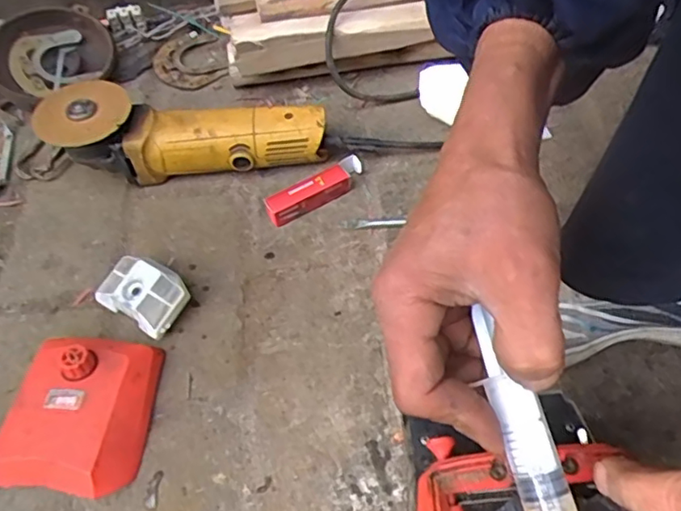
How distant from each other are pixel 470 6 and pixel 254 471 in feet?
1.178

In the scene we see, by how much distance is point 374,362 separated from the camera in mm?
502

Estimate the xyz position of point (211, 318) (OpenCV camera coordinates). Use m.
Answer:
(-0.117, 0.057, 0.534)

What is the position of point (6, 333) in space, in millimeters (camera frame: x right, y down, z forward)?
(-309, 72, 545)

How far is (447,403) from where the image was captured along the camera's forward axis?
0.247m

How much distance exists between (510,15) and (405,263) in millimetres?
134

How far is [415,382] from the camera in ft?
0.805

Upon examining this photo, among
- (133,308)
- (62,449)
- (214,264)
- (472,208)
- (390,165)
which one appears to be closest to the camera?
(472,208)

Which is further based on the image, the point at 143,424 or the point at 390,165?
the point at 390,165

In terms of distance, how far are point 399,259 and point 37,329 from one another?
16.89 inches

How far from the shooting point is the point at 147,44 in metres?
0.809

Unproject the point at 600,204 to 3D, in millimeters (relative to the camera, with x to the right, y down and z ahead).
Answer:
(150, -29, 339)

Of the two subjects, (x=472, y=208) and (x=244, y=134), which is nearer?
(x=472, y=208)

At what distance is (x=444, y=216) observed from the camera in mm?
245

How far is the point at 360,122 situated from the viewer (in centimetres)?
68.1

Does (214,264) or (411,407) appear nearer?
(411,407)

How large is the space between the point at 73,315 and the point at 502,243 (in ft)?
1.492

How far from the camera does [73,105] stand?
59.8 centimetres

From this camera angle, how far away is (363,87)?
71.2 cm

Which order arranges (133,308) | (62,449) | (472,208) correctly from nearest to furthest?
(472,208) → (62,449) → (133,308)

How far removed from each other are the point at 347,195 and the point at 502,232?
0.385m

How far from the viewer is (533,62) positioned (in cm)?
27.0

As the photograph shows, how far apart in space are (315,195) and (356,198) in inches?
1.82
